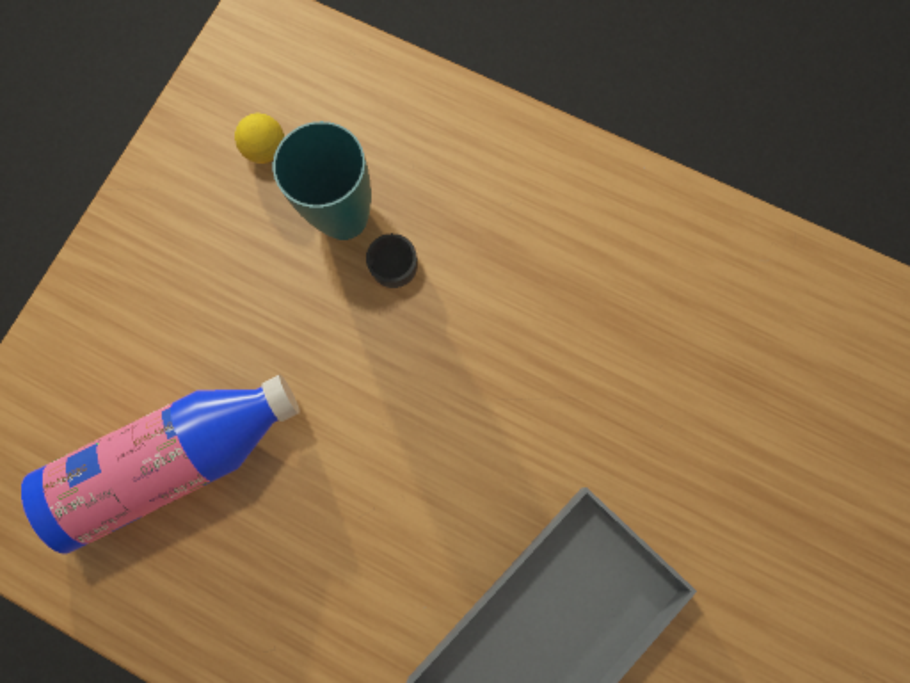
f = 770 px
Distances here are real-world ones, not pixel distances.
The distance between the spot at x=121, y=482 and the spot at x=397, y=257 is 0.25 meters.
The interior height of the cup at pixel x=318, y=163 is 0.09 meters.
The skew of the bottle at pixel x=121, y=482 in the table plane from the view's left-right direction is 27 degrees.
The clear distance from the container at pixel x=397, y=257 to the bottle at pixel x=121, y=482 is 0.10 meters.
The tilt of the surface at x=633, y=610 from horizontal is 0 degrees.
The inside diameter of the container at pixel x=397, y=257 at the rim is 0.03 meters.
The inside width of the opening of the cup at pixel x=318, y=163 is 0.06 meters.
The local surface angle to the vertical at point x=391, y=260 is 90 degrees.
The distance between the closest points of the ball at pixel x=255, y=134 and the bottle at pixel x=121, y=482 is 0.17 meters.
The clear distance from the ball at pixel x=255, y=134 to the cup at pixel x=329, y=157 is 0.04 meters.
